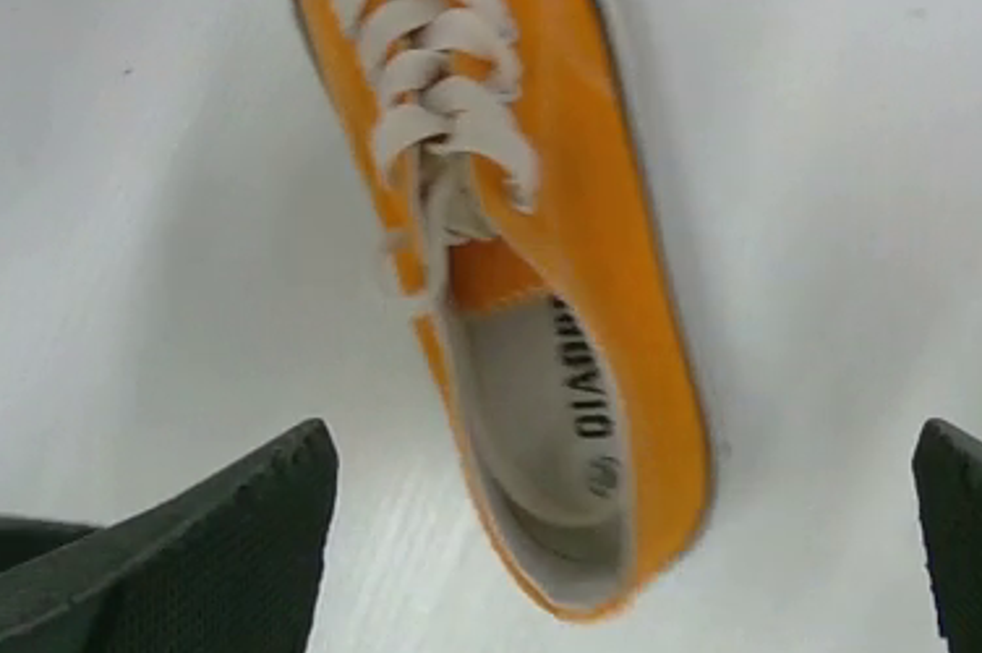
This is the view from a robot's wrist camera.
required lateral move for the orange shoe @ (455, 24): Left.
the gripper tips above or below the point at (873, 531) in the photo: Above.
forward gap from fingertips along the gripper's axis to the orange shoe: 0.137 metres.
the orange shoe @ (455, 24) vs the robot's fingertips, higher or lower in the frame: Higher.
